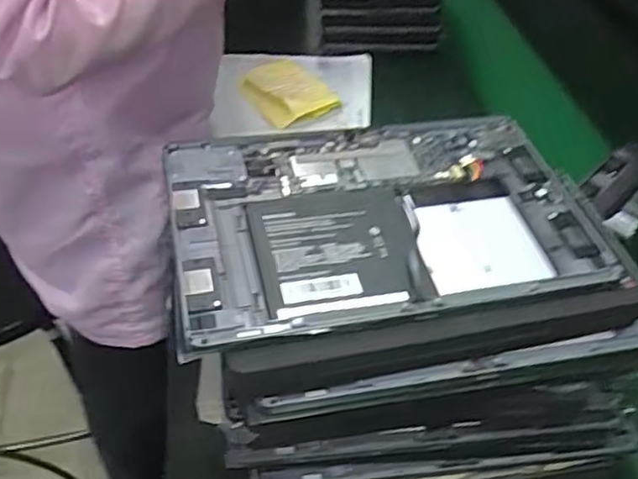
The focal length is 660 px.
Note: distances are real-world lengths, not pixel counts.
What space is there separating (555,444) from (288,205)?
0.765ft

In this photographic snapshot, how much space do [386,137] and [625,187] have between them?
0.380m

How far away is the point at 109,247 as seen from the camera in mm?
728

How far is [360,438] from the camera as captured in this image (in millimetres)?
408

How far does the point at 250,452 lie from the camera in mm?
395

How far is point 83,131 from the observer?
632 mm

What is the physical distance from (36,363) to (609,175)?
1.298 meters

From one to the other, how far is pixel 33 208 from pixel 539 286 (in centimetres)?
54.4

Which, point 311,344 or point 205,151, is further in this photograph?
point 205,151

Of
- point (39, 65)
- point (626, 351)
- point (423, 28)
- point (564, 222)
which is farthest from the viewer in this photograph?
point (423, 28)

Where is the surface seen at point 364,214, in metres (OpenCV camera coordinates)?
(0.029, -0.015, 0.410)

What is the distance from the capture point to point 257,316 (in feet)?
1.150

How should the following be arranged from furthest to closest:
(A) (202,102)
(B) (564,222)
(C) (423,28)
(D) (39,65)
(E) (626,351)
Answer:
(C) (423,28) → (A) (202,102) → (D) (39,65) → (B) (564,222) → (E) (626,351)

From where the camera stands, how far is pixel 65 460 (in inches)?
49.85

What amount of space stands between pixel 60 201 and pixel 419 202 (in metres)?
0.426

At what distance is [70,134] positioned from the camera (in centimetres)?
63.4

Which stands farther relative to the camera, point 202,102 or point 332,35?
point 332,35

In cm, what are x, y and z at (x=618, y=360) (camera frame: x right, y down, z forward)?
(17.4, 7.0, 37.5)

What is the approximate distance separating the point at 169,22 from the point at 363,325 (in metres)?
0.295

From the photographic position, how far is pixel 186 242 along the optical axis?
38.9 centimetres

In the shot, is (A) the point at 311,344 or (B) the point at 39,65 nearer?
(A) the point at 311,344

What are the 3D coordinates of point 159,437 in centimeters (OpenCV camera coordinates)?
(-25.1, 31.3, 105.0)

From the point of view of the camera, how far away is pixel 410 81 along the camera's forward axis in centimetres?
101.3
